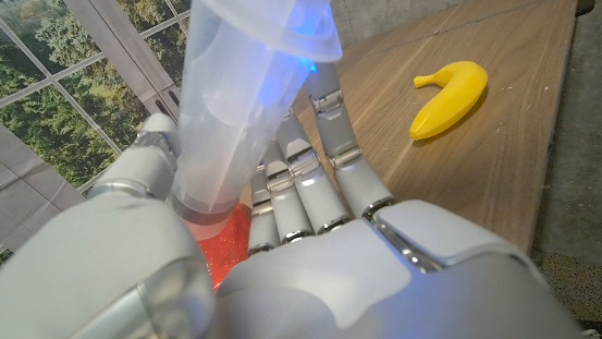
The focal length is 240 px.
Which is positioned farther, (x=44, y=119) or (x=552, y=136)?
(x=44, y=119)

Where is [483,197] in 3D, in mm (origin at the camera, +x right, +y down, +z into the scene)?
(140, 20, 194)

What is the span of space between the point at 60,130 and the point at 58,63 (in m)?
0.129

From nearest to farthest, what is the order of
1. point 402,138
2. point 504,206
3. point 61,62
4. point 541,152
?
1. point 504,206
2. point 541,152
3. point 402,138
4. point 61,62

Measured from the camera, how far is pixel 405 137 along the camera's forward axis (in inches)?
11.96

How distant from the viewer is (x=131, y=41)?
1.956 feet

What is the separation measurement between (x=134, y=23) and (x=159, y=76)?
0.397ft

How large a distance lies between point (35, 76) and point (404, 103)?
0.713 meters

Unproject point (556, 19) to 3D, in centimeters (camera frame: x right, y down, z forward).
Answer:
(37.0, -20.0, 37.6)

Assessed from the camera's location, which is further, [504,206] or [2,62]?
[2,62]

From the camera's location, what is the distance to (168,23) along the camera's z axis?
2.152 ft

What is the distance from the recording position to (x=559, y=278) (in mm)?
820

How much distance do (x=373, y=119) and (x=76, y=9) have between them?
2.202 feet

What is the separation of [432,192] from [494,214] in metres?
0.047

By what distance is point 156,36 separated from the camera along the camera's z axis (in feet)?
2.084

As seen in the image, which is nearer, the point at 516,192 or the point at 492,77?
the point at 516,192

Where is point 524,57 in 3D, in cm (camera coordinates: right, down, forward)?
(28.6, -13.2, 33.1)

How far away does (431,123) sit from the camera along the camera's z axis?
269 millimetres

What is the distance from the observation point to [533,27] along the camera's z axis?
386 mm

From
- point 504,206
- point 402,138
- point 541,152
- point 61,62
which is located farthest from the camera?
point 61,62

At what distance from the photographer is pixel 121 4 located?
22.88 inches

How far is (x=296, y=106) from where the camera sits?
2.032 ft

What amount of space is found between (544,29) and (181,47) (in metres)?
0.766
